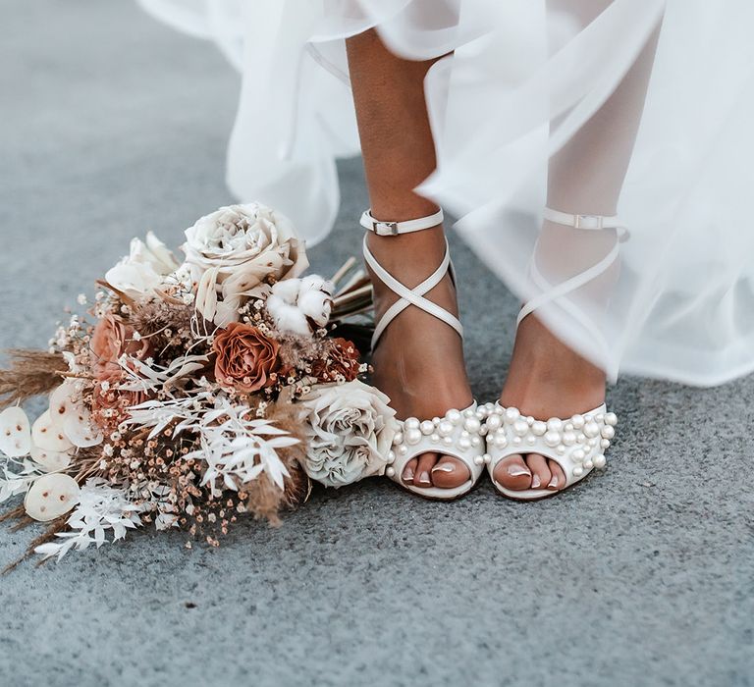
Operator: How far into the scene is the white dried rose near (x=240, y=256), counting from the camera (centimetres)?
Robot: In camera coordinates, the white dried rose near (x=240, y=256) has a depth of 101.4 centimetres.
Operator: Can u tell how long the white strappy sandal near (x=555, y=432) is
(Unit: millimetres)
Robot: A ruler laid along the white strappy sandal near (x=555, y=432) would read about 225 millimetres.
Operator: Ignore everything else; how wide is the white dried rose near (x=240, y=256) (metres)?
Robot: Width-wise, the white dried rose near (x=240, y=256) comes in at 0.091 metres.
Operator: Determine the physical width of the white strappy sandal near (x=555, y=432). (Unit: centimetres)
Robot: Width-wise, the white strappy sandal near (x=555, y=432) comes in at 10.2 centimetres.
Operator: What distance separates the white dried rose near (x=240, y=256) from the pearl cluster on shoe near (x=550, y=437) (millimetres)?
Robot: Straight-line distance, the white dried rose near (x=240, y=256) to the pearl cluster on shoe near (x=550, y=437): 279 millimetres.
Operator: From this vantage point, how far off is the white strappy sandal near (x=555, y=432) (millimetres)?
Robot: The estimated depth of the white strappy sandal near (x=555, y=432) from the camera is 1020 millimetres.
